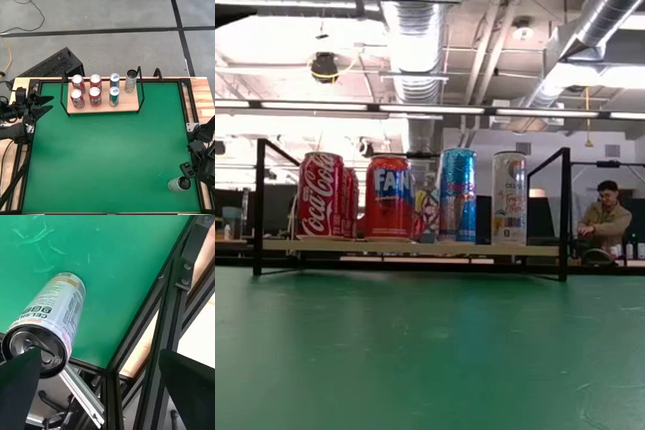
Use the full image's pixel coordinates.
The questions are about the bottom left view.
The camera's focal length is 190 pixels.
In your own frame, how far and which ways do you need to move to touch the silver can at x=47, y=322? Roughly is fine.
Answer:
Left 4 centimetres; up 0 centimetres; forward 5 centimetres
